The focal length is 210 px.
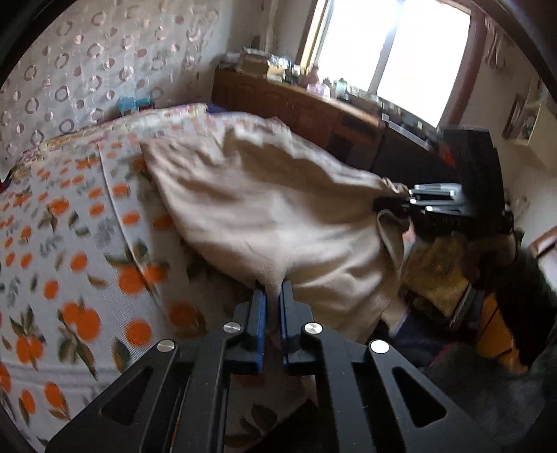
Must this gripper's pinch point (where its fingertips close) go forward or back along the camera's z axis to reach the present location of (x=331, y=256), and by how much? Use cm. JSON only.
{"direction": "forward", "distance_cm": 3.2}

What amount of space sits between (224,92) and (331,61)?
1.08m

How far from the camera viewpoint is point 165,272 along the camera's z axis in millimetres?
159

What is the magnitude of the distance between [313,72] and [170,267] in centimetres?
183.7

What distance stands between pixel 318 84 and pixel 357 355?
176.6 cm

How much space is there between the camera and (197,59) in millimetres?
1471

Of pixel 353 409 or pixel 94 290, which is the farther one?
pixel 94 290

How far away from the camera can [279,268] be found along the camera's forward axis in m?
0.13

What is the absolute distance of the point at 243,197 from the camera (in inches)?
8.45

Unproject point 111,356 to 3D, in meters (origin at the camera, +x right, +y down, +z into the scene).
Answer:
(-0.112, 0.085, 0.098)

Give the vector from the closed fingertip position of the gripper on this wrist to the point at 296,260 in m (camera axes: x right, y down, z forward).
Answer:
(0.016, -0.016, 0.017)

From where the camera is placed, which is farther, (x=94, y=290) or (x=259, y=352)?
(x=94, y=290)

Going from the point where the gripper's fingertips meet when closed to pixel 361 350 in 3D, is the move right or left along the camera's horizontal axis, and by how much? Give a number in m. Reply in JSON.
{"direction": "right", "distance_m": 0.034}

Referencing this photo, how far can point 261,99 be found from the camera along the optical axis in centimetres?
153.3

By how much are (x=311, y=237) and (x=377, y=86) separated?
182.0 centimetres

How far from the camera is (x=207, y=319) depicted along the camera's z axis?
14.3 cm

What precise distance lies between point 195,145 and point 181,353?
0.29 meters

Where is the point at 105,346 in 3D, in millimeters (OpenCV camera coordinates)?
(-119, 79, 101)

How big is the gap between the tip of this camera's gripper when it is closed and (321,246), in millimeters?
62

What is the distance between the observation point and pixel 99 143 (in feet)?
0.87

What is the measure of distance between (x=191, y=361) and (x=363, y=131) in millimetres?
1410

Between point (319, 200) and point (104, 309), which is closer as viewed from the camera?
point (104, 309)

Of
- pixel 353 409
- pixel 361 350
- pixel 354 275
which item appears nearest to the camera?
pixel 353 409

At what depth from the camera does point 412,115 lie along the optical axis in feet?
3.98

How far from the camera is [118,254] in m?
0.15

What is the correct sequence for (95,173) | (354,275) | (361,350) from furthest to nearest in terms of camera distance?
(95,173) > (354,275) > (361,350)

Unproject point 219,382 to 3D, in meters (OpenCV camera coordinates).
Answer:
(-0.016, 0.045, 0.052)
